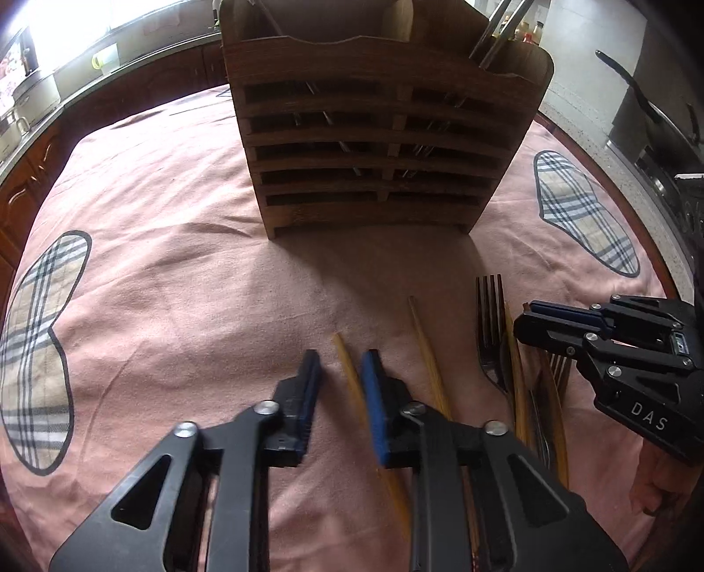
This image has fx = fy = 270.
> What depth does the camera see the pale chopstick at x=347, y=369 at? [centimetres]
12.3 cm.
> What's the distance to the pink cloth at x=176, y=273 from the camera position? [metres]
0.141 m.
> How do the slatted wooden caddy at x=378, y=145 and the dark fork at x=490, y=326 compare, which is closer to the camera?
The slatted wooden caddy.
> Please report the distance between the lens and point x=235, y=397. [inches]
4.4 in.
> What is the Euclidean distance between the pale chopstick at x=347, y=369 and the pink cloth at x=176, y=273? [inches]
4.5 in.
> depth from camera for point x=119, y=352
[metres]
0.112 m.
